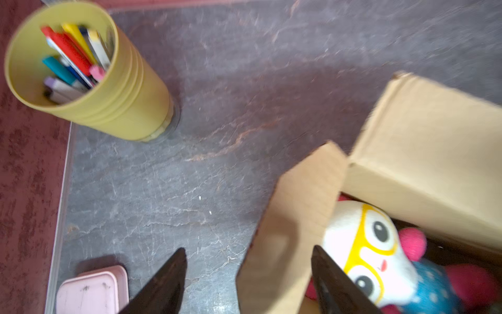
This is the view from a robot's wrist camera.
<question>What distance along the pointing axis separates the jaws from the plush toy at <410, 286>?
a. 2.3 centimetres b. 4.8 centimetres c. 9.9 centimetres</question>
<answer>b</answer>
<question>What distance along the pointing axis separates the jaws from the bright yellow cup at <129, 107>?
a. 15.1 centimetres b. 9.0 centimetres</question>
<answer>a</answer>
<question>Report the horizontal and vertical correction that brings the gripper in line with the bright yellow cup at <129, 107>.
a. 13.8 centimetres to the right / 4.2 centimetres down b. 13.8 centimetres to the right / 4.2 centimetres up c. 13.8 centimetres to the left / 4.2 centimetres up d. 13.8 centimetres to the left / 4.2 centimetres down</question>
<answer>c</answer>
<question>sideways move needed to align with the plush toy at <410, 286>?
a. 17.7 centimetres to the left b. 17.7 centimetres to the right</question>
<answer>b</answer>
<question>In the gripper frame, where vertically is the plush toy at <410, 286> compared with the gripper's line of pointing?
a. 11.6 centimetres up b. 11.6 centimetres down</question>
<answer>b</answer>
